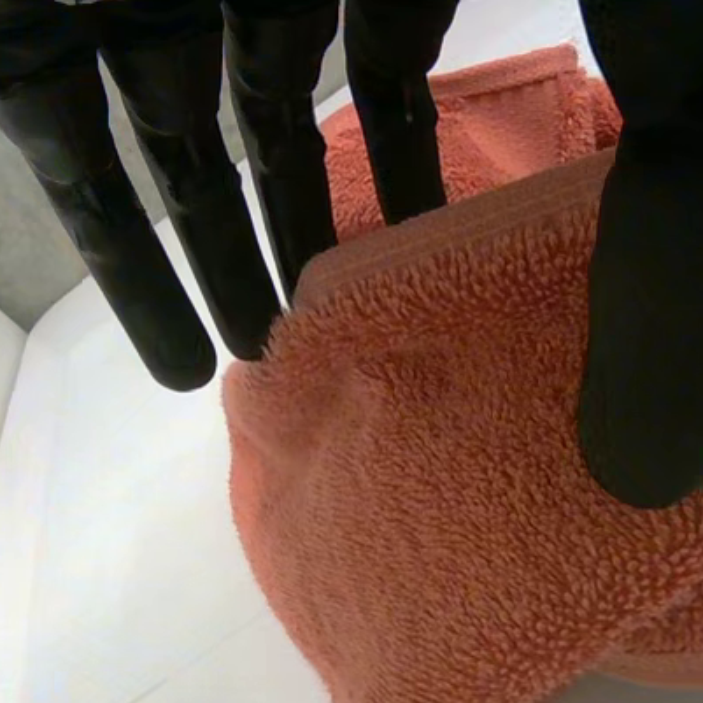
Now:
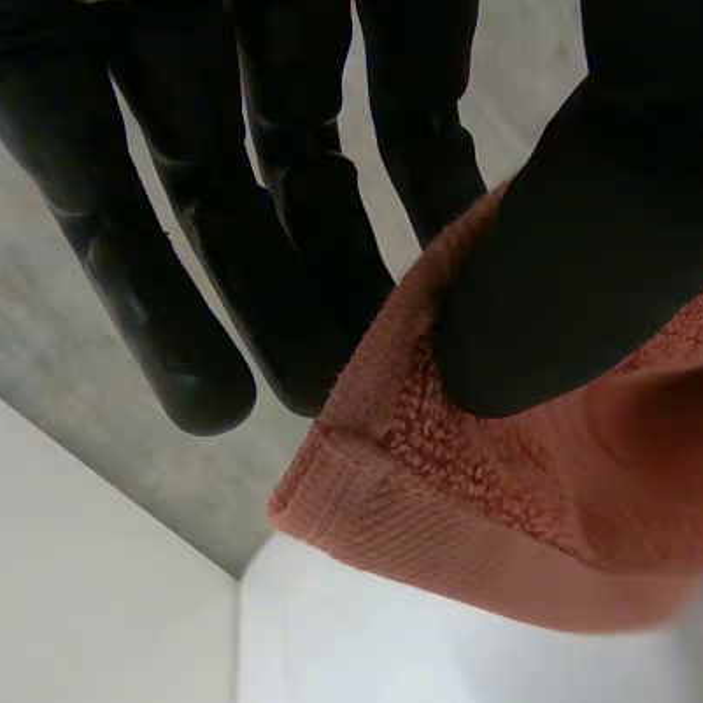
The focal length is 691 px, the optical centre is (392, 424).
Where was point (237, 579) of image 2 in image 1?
[26, 331]
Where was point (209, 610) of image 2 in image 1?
out of view
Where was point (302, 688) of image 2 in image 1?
[66, 443]
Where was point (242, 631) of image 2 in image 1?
[18, 384]
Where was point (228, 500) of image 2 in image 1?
[19, 236]
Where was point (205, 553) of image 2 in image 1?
out of view
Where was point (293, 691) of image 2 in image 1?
[56, 446]
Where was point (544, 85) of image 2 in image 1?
out of view
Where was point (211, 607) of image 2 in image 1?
out of view
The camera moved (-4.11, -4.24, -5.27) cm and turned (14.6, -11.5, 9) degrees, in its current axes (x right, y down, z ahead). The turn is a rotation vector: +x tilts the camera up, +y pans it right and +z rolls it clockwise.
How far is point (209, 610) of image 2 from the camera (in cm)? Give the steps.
In image 1: out of view, so can't triangulate
Depth ≈ 68.4 cm
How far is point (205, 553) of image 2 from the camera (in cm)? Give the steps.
In image 1: out of view, so can't triangulate
Depth ≈ 79.4 cm
